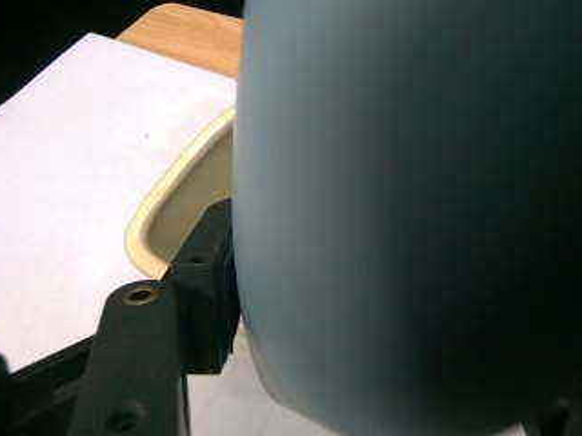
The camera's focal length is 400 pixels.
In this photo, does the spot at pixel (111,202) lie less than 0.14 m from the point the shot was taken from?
no
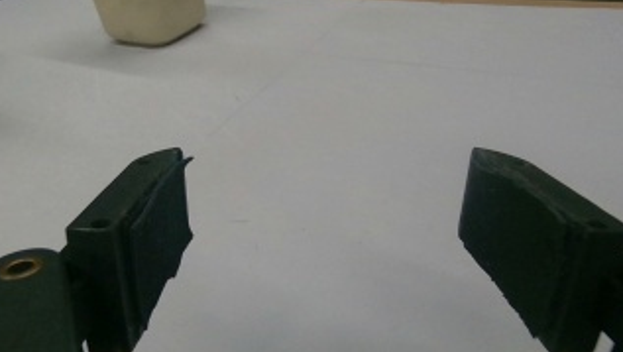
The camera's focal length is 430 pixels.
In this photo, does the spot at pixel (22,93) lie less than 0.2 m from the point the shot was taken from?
no
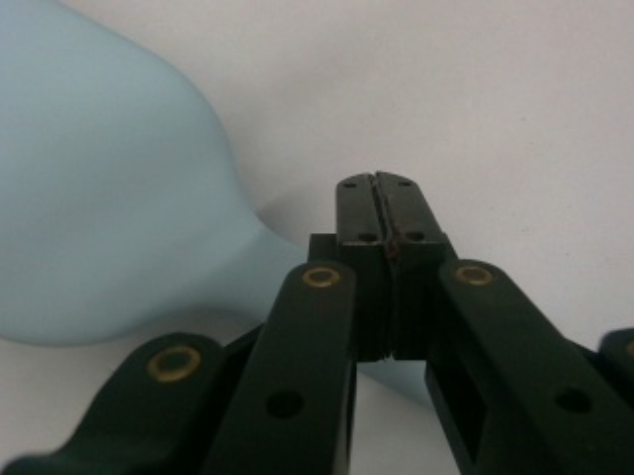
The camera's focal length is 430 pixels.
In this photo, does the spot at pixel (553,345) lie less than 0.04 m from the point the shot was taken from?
no
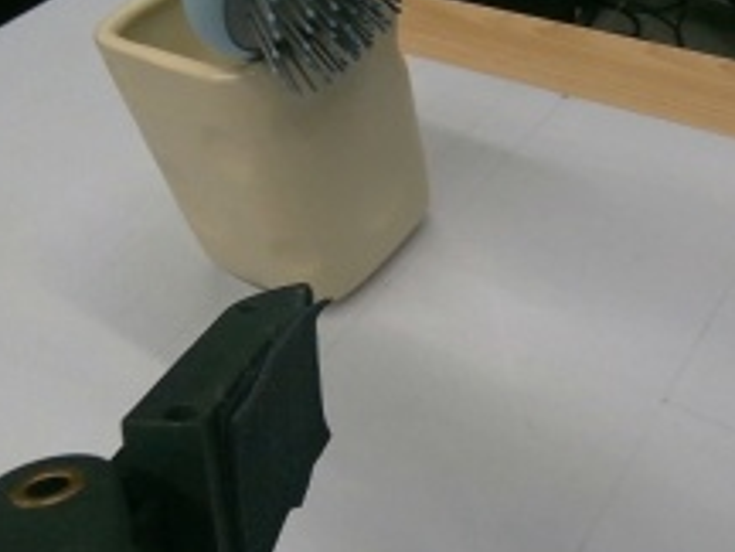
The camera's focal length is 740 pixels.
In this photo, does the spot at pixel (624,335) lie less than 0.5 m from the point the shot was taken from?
yes
